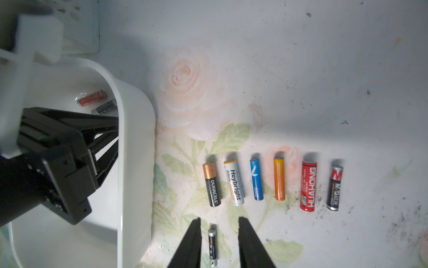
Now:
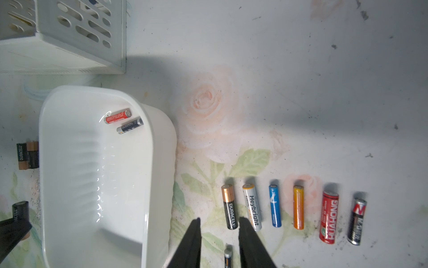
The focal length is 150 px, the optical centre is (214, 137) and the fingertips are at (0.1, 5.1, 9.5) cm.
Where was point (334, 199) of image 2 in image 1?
[312, 167]
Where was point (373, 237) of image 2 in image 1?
[351, 203]
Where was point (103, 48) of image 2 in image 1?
[73, 22]
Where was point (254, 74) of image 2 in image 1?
[232, 46]
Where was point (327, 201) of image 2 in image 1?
[306, 169]
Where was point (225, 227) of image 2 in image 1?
[208, 206]
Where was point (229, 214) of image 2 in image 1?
[211, 190]
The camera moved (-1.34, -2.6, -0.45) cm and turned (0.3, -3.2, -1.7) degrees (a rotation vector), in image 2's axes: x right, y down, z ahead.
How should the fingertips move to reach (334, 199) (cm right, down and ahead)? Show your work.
Same point in image 1: (312, 167)
Lens distortion: small
Corrected for the turn = (312, 167) rotated by (-0.3, 3.2, 1.7) degrees = (324, 172)
Parallax in y = 172 − 199 = -27 px
Pixels from centre = 172 − 137 = 35 px
Depth = (focal length × move down − pixels from centre × move ahead) ÷ parallax = (150 × (-2.6) − 35 × (-0.45)) ÷ (-27) = (-390 − (-15.75)) ÷ (-27) = -374.25 ÷ (-27) = 13.9 cm
Right of the camera ≈ 11.0 cm
Down from the camera ≈ 5.4 cm
Offset = (right, down, depth) − fingertips = (11.0, 5.4, 13.9) − (0.1, 5.1, 9.5) = (10.9, 0.3, 4.4) cm
Would the fingertips close on that exact spot? no
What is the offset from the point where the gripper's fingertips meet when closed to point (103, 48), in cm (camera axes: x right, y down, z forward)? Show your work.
Same point in image 1: (73, 22)
Lens distortion: small
Corrected for the turn = (73, 22) rotated by (-0.3, 3.2, 1.7) degrees = (92, 25)
Parallax in y = 25 − 48 = -23 px
Pixels from centre = 25 − 137 = -112 px
Depth = (focal length × move down − pixels from centre × move ahead) ÷ parallax = (150 × (-2.6) − (-112) × (-0.45)) ÷ (-23) = (-390 − 50.4) ÷ (-23) = -440.4 ÷ (-23) = 19.1 cm
Right of the camera ≈ -14.2 cm
Down from the camera ≈ -10.5 cm
Offset = (right, down, depth) − fingertips = (-14.2, -10.5, 19.1) − (0.1, 5.1, 9.5) = (-14.3, -15.6, 9.6) cm
Would the fingertips close on that exact spot? no
